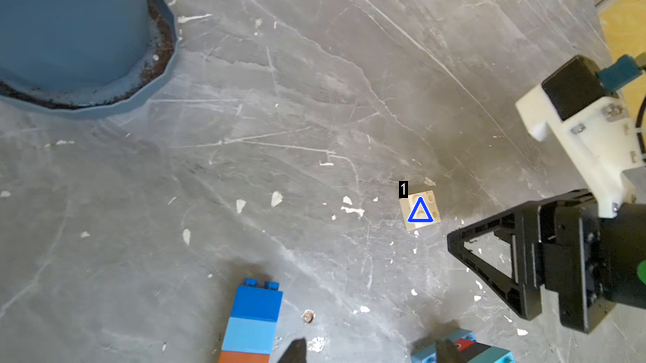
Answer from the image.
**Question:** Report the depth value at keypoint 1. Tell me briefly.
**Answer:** Approximately 11.4 inches.

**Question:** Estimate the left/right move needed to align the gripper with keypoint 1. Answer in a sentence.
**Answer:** My estimate is 2.1 inches right.

